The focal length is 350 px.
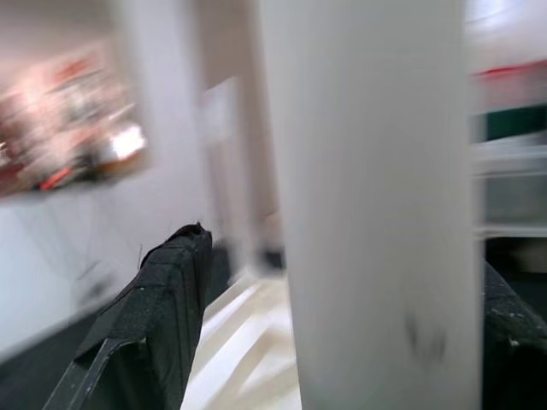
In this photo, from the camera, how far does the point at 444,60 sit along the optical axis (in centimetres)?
3.6

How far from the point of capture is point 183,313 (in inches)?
2.80

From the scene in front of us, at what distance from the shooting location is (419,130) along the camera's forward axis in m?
0.036

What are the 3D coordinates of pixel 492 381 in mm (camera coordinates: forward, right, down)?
(57, 36, 30)

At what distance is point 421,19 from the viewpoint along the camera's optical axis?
3.5cm

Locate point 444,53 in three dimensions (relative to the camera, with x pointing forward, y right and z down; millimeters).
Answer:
(35, 18, -15)

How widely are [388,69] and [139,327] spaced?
0.181ft

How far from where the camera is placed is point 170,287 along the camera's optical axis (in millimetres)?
69

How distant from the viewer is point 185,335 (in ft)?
0.234

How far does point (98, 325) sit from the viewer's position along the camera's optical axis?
6.1cm

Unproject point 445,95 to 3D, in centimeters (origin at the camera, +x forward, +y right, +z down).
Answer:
(3.6, 1.8, -1.1)

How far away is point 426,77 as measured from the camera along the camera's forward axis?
0.036 m
